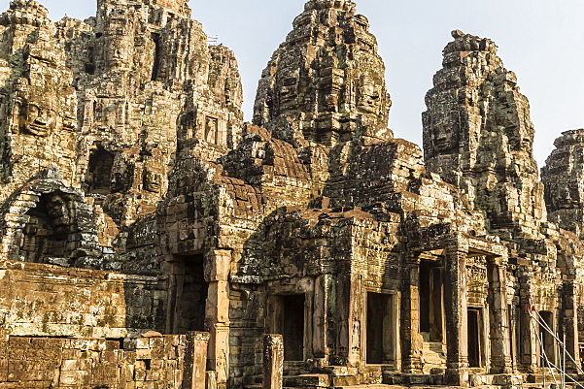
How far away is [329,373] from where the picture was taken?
14.8 metres

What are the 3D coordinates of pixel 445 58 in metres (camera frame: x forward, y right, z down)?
(34.99, 7.59, -6.72)

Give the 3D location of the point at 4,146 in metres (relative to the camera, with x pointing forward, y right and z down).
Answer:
(23.48, -9.13, -1.51)

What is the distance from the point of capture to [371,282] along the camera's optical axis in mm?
16573

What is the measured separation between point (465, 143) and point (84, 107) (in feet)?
81.6

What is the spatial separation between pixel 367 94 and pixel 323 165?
3.67 metres

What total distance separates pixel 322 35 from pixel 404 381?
12611 mm

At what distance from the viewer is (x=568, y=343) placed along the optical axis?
2496 centimetres

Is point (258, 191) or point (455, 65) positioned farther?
point (455, 65)

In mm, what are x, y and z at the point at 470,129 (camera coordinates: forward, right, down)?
(32298, 8176, -2977)

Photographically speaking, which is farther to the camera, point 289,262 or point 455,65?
point 455,65

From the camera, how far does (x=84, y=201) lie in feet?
68.5

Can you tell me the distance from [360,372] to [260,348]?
2.62 m

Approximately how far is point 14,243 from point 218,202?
22.5 ft

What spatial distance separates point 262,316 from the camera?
17081mm

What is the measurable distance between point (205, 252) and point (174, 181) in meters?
2.46

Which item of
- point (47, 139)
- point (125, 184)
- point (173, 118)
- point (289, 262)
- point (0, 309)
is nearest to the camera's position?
point (0, 309)

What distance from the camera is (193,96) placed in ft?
157

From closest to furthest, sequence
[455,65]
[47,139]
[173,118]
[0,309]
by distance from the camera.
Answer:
[0,309] < [47,139] < [455,65] < [173,118]

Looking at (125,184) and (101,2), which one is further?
(101,2)

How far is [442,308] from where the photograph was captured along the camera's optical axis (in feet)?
61.2

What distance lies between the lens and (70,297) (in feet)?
50.2

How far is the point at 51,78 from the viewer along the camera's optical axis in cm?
2427
